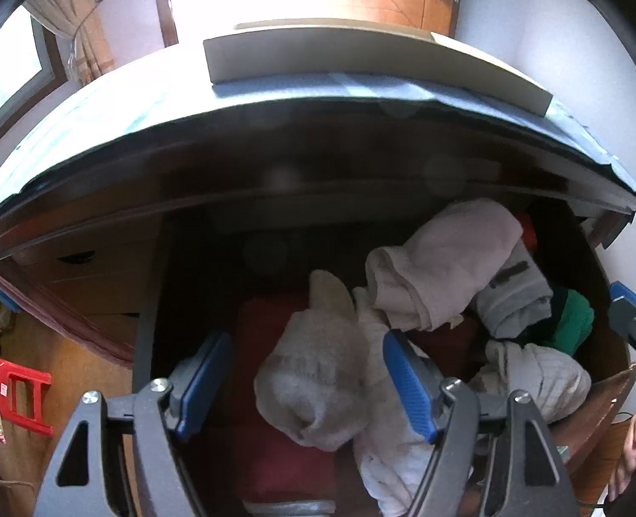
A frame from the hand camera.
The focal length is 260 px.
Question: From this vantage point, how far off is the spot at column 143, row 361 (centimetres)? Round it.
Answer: 12 centimetres

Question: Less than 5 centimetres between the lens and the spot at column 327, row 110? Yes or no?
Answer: No

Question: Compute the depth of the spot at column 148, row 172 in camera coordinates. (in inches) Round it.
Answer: 4 inches

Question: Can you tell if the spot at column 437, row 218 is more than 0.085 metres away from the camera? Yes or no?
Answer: Yes

